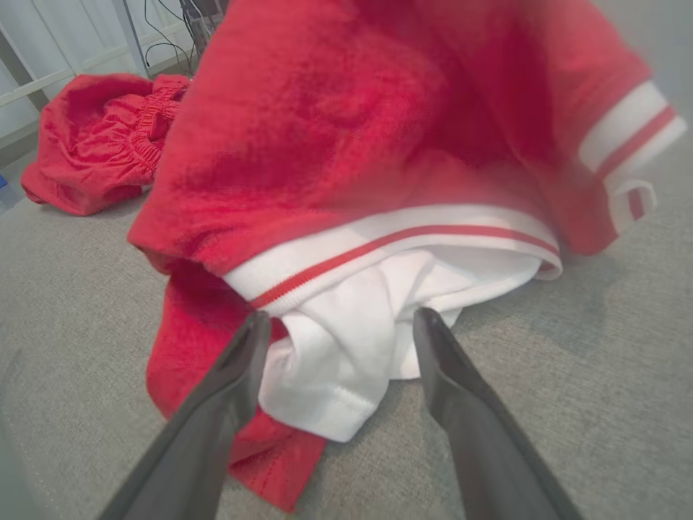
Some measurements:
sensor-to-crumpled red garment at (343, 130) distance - 11.0 centimetres
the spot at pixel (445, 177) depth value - 12.7 centimetres
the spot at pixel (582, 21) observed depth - 8.6 centimetres
